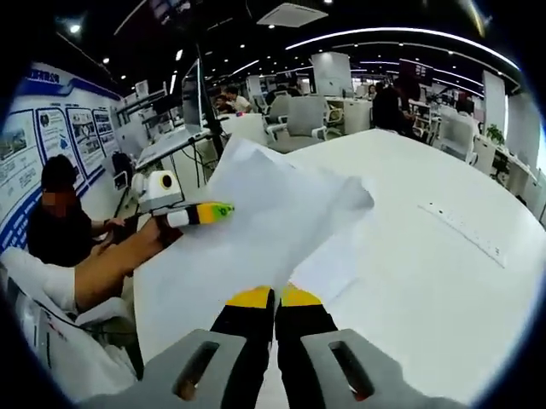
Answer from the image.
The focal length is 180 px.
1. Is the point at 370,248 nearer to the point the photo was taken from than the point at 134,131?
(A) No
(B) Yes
B
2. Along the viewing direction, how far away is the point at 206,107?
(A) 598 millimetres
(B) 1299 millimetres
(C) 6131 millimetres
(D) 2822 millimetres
A
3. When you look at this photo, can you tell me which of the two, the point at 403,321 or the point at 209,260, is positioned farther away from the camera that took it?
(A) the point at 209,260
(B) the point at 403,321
A
